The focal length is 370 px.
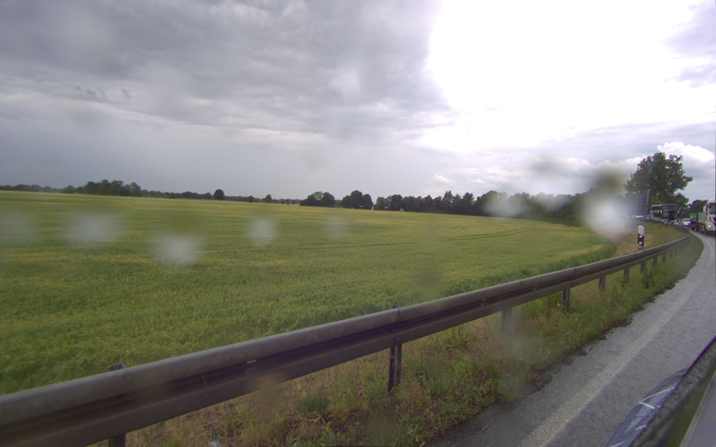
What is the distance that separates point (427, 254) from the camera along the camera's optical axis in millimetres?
22782

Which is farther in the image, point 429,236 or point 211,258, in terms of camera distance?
point 429,236

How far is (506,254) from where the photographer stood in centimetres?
2484

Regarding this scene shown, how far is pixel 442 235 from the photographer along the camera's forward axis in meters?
41.4

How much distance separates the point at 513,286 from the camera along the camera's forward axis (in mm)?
13450

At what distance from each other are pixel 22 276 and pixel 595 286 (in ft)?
50.0

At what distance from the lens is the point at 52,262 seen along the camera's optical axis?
45.1 feet

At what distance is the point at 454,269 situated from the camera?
16.8 metres

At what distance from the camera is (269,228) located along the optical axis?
129 ft

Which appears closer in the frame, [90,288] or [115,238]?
[90,288]

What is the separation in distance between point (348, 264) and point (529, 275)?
756 centimetres

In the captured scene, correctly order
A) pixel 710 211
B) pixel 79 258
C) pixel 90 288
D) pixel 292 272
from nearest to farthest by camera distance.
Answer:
pixel 90 288 < pixel 292 272 < pixel 79 258 < pixel 710 211

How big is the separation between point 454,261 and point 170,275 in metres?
13.9

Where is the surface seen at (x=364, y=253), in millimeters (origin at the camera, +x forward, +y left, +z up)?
(21772, -680, -1941)

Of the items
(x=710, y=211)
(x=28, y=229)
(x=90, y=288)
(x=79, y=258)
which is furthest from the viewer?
(x=710, y=211)

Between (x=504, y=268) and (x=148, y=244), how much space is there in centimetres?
1870

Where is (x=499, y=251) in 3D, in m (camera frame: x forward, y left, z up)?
(27.12, -10.75, -2.30)

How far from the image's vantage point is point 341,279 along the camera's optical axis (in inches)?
501

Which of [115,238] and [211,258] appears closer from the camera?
[211,258]

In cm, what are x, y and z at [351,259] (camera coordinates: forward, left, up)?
(1903, 10, -199)

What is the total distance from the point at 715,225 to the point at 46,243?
53431mm

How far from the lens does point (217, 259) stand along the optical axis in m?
16.8

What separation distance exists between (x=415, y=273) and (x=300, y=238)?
16360 millimetres
